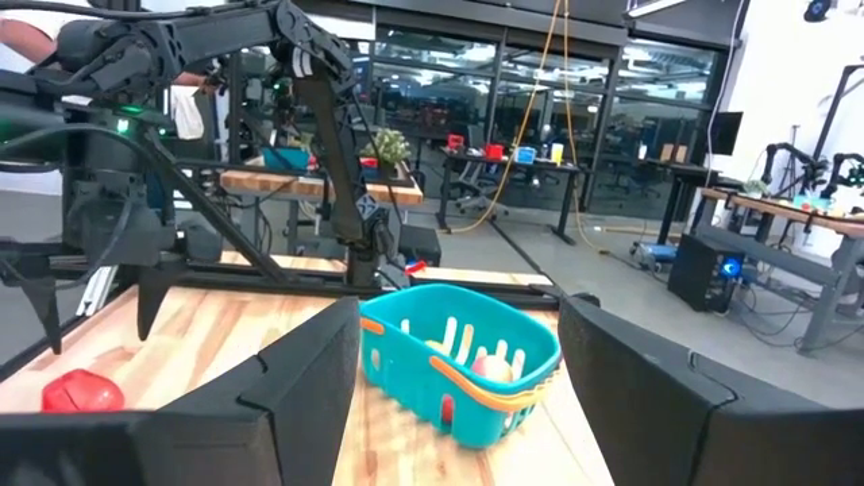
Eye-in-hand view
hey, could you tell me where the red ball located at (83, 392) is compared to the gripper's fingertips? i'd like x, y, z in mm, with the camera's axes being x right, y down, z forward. (-316, 113, 269)
